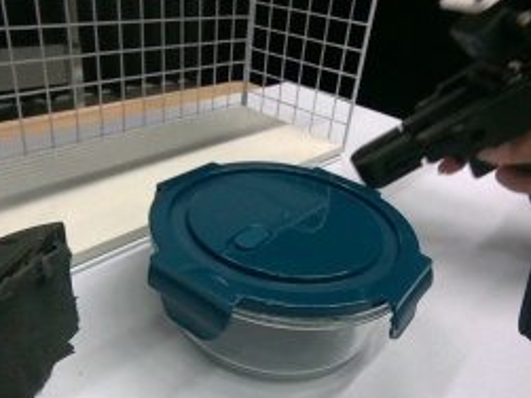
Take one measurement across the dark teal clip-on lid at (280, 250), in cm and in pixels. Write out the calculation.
Physical span ≈ 13.5 cm
Opposite edges: (155, 250), (417, 250)
Span in the image = 417 - 155 = 262 px
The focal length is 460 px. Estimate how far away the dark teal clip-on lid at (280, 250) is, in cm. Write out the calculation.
Distance from the camera = focal length · physical span / span in the image = 460 · 13.5 / 262 = 23.7 cm
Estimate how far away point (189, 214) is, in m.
0.242
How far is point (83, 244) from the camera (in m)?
0.302
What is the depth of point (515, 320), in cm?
30.7
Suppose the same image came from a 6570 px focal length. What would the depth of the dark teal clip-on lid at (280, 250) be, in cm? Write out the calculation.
Distance from the camera = focal length · physical span / span in the image = 6570 · 13.5 / 262 = 338.5 cm
